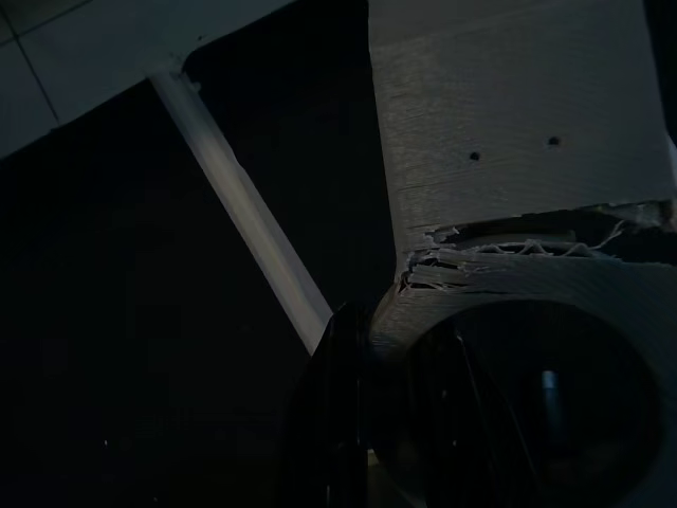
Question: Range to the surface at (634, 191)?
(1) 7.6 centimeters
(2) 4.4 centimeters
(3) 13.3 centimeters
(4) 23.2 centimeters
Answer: 1

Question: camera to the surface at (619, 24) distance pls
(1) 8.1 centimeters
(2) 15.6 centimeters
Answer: 1

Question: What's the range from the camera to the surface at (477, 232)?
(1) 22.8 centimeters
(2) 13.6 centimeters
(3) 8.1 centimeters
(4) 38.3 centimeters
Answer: 3

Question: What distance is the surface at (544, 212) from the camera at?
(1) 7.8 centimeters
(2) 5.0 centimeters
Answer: 1

